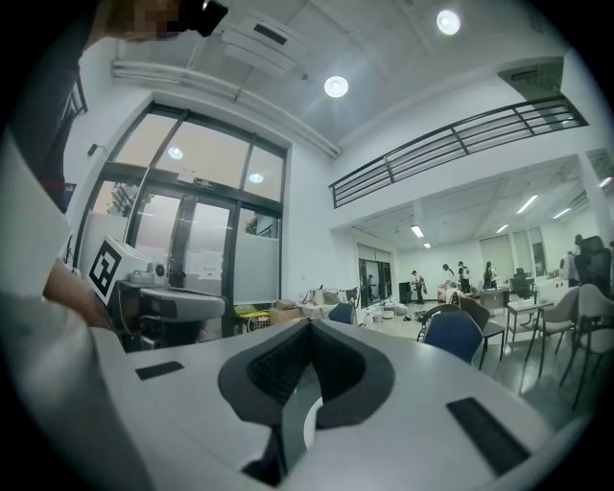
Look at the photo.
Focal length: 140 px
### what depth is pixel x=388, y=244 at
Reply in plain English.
Seen from the camera, pixel x=388, y=244 lies at a depth of 720.9 cm.

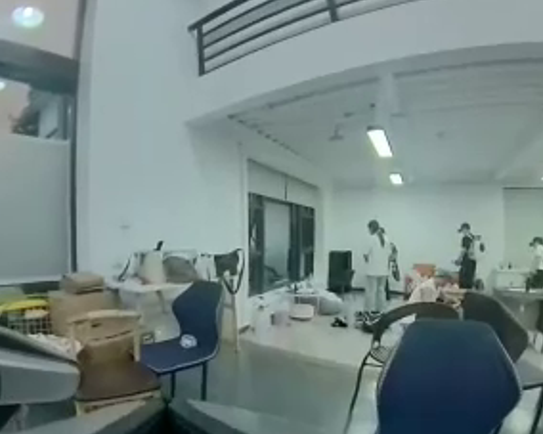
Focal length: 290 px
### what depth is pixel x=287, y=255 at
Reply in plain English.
Seen from the camera, pixel x=287, y=255 lies at a depth of 719.5 cm.

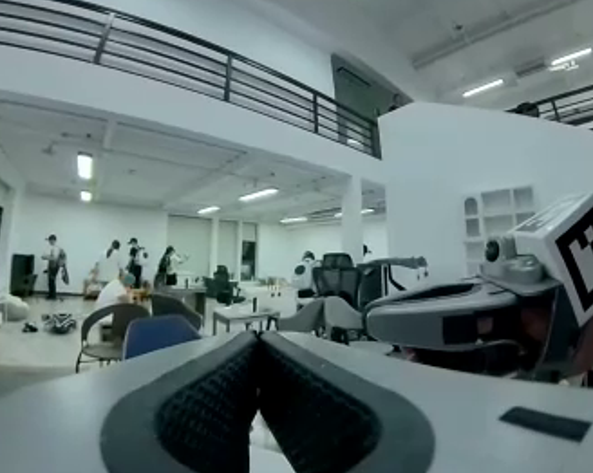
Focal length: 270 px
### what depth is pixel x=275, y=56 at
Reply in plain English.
Seen from the camera, pixel x=275, y=56 lies at a depth of 452.9 cm.

